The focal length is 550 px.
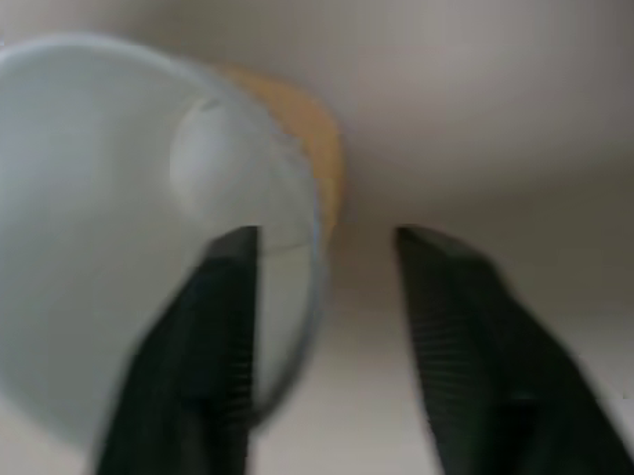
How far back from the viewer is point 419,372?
98mm

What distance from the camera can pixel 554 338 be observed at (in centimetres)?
7.6

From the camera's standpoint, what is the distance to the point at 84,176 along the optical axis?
4.78 inches

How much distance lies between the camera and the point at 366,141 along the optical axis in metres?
0.150

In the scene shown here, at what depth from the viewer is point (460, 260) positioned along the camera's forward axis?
8.5cm
